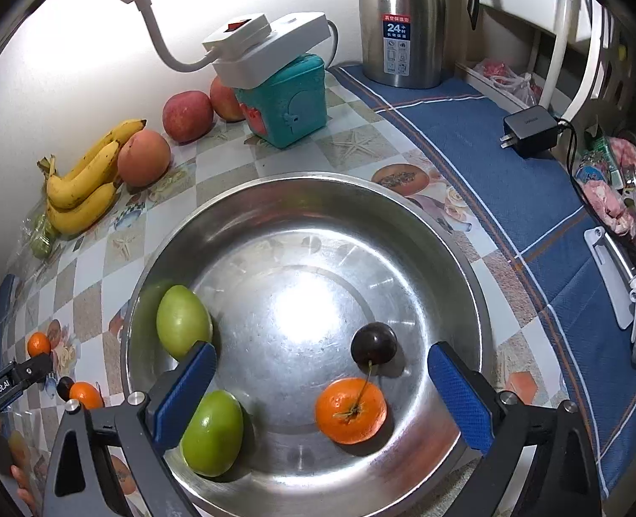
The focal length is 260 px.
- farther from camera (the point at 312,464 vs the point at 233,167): the point at 233,167
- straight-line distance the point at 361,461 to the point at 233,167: 27.7 cm
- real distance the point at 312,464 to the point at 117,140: 41.0 cm
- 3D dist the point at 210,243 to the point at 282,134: 13.2 cm
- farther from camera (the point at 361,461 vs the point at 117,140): the point at 117,140
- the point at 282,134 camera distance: 23.9 cm
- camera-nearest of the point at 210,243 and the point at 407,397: the point at 407,397
